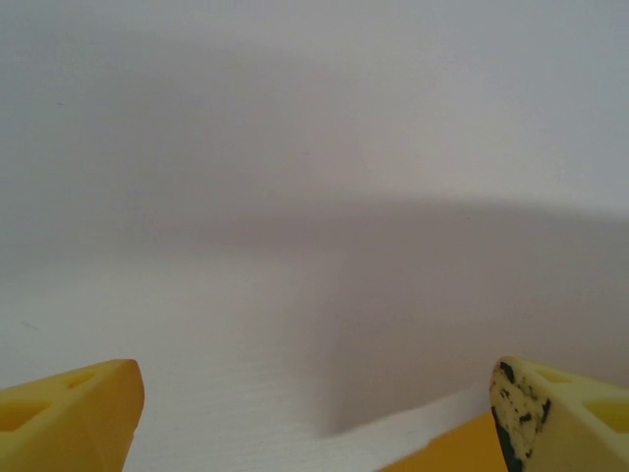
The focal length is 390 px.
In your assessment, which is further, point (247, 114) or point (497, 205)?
point (497, 205)

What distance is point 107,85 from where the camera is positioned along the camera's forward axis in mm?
168

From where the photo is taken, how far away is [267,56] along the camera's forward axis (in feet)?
0.635

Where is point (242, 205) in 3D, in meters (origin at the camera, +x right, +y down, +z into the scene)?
(-0.032, -0.014, 0.179)

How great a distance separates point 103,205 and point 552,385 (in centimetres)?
16.5

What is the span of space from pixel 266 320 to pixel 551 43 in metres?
0.264

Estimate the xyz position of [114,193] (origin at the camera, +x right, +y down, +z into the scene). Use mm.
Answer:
(-83, -18, 163)

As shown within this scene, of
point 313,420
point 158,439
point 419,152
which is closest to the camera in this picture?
point 158,439

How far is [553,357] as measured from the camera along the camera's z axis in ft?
0.731

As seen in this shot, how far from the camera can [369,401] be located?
185 millimetres

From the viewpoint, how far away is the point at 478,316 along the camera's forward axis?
0.211 meters

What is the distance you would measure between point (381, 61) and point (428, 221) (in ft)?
0.306

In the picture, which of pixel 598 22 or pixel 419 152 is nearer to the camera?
pixel 419 152

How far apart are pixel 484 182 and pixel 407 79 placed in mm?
74

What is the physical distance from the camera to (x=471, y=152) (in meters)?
0.225

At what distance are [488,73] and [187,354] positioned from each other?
9.27 inches

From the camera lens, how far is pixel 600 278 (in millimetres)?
244

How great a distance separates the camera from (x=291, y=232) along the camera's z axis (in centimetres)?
18.5

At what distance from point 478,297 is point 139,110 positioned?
19.6cm

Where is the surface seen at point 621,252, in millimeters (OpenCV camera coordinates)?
(206, 11, 253)

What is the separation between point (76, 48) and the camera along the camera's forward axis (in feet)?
0.544

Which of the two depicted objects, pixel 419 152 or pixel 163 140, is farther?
pixel 419 152

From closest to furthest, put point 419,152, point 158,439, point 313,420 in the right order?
point 158,439 < point 313,420 < point 419,152
